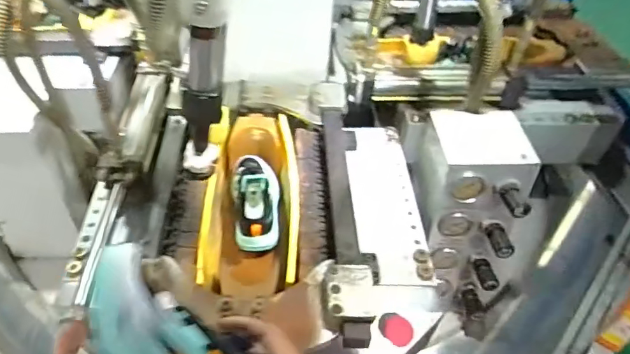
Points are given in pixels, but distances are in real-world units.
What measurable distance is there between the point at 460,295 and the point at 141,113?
692 mm

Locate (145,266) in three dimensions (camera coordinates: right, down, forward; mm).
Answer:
(-230, 121, 614)

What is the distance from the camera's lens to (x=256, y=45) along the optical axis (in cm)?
97.9

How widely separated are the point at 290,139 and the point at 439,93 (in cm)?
30.2

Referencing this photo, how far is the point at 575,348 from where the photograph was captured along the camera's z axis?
909mm

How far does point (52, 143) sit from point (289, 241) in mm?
472

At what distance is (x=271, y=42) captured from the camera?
984 mm

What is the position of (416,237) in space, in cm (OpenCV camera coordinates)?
(15.7, 9.7, 76.4)

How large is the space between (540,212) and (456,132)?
554 millimetres

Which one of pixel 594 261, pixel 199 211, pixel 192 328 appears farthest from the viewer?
pixel 594 261

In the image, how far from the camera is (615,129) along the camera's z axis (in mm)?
1071

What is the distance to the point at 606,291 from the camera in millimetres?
1074

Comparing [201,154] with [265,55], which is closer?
[201,154]

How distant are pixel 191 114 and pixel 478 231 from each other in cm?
51.4

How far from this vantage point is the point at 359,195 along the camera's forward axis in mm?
841

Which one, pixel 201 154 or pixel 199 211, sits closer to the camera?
pixel 201 154

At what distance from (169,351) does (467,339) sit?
0.711m

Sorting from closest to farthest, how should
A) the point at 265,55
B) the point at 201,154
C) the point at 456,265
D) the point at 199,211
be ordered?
the point at 201,154 → the point at 199,211 → the point at 456,265 → the point at 265,55

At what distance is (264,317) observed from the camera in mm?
602

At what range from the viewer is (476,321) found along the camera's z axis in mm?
932

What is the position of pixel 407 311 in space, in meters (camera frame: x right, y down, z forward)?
(0.133, 0.198, 0.706)

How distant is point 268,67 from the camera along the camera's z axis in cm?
100.5

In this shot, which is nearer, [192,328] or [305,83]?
[192,328]
